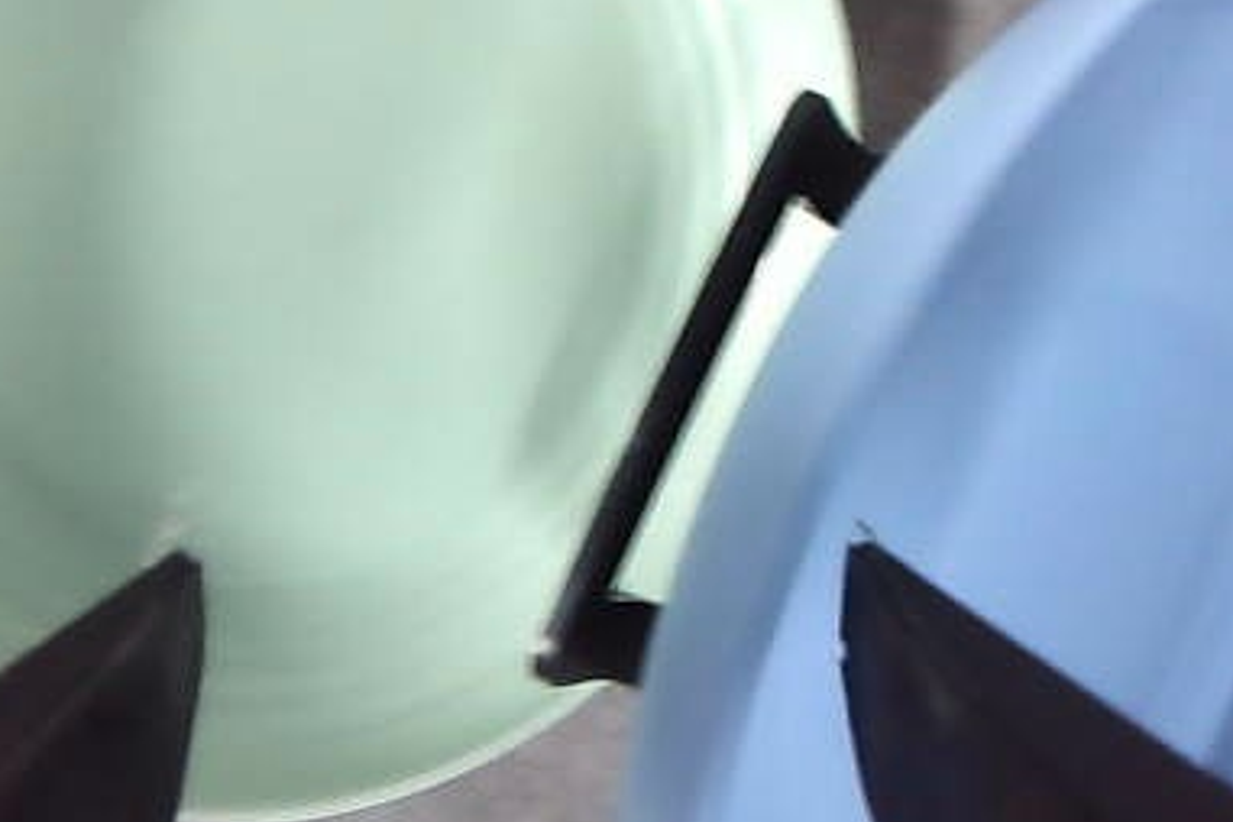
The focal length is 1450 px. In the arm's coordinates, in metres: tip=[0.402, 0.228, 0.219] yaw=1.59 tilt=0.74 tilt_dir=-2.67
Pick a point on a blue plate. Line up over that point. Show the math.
Blue plate: pixel (1137, 419)
Going straight down, the gripper lands at: (855, 643)
Error right in the image ≈ 0.052 m
Error up in the image ≈ 0.026 m
Image right, in the arm's axes = (cos(yaw), sin(yaw)) = (cos(1.59), sin(1.59)) = (-0.019, 1.000)
Image up, in the arm's axes = (-sin(yaw), cos(yaw)) = (-1.000, -0.019)
Move = error right · image right + error up · image up = 0.052 · (-0.019, 1.000) + 0.026 · (-1.000, -0.019) = (-0.027, 0.052) m
Target = tip + move = (0.402, 0.228) + (-0.027, 0.052) = (0.375, 0.280) m
Distance to move = √((-0.027)² + 0.052²) = 0.059 m
Lined up to begin with (within 0.02 m)? 0.059 ≥ 0.02, so no
